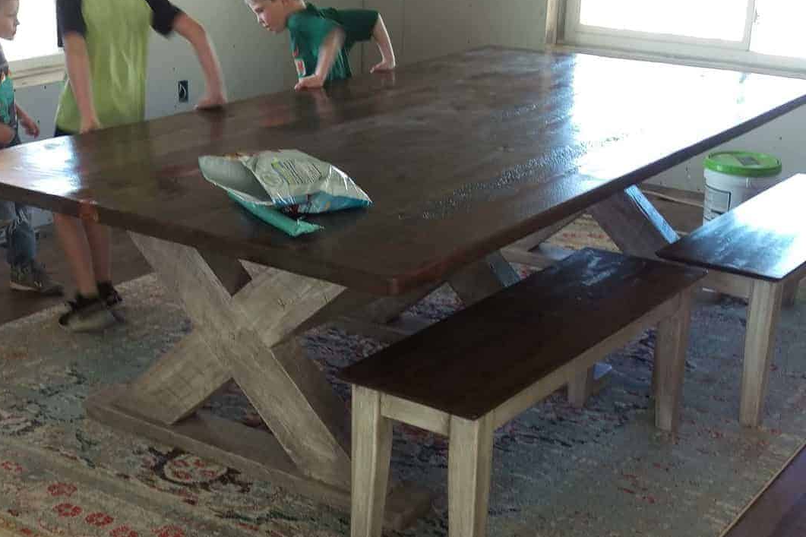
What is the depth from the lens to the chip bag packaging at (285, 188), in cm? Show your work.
Edge pixels: (198, 160), (371, 203)
True size parallel to the image plane ≈ 33.3 cm
Size in the image = √((371 − 198)² + (203 − 160)²) = 178 px
Focal length ≈ 1160 px
Distance from the camera = focal length × true size ÷ size in the image = 1160 × 33.3 ÷ 178 = 217.0 cm
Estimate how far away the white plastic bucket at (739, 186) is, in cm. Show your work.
Edge pixels: (703, 178), (780, 178)
True size parallel to the image plane ≈ 27.3 cm
Size in the image = 780 − 703 = 77 px
Distance from the camera = focal length × true size ÷ size in the image = 1160 × 27.3 ÷ 77 = 411.3 cm
